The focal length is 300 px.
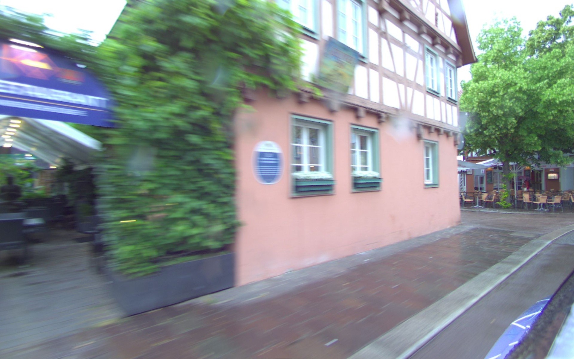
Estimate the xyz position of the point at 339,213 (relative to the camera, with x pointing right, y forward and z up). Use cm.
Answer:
(106, 560, -68)

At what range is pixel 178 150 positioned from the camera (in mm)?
3791

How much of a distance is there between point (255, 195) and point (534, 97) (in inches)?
635

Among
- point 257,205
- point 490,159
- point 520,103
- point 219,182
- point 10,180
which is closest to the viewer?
point 219,182

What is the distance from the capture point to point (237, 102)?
419 centimetres

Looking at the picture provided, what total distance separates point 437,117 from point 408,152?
1.95 m

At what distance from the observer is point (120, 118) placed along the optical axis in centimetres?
326

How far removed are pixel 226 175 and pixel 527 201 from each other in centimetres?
2145

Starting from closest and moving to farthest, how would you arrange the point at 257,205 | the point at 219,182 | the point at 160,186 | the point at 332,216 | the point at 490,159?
1. the point at 160,186
2. the point at 219,182
3. the point at 257,205
4. the point at 332,216
5. the point at 490,159

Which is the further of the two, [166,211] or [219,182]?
[219,182]

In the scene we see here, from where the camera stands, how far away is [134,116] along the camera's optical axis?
334 centimetres

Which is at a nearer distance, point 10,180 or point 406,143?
point 406,143

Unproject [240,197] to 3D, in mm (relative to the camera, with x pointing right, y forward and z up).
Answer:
(-599, 4151, -291)

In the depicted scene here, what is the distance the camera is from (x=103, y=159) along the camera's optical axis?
140 inches

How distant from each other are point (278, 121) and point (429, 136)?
560 cm

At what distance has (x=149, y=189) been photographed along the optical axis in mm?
3596

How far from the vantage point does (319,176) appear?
5.14 m

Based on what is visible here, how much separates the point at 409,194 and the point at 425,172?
108 centimetres

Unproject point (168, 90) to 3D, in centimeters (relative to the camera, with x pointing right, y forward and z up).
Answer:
(-142, 369, 103)

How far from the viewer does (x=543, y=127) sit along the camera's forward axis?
14.5m

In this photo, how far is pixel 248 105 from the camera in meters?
4.26

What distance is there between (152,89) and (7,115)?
131 centimetres

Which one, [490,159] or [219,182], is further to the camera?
[490,159]
